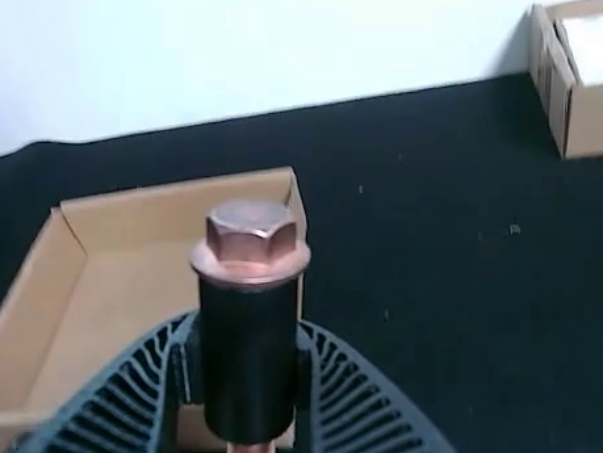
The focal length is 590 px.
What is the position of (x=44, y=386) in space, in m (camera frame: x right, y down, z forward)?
(-0.143, 0.089, 0.324)

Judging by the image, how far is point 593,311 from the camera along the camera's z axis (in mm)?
288

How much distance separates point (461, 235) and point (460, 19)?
0.181m

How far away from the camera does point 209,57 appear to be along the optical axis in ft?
1.563

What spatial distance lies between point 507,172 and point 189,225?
206 mm

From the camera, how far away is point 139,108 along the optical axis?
20.35 inches

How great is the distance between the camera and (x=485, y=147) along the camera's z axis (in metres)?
0.400

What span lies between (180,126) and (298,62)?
0.125 m

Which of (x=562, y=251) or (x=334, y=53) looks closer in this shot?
(x=562, y=251)

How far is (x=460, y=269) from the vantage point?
1.070ft

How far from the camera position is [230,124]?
0.507 m

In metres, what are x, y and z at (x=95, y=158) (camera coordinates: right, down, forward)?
(-0.182, -0.060, 0.519)

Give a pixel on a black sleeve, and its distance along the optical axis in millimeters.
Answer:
(248, 368), 117 millimeters

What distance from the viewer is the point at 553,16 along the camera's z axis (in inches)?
16.78

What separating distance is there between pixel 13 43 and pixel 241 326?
46.9 centimetres

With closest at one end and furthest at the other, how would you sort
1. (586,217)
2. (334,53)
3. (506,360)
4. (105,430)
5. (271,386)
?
(105,430), (271,386), (506,360), (586,217), (334,53)

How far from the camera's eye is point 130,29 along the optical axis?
0.468m

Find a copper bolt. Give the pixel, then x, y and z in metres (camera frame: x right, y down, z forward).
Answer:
[256, 242], at (-0.008, 0.003, 0.109)

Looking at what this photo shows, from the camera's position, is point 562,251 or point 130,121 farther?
point 130,121
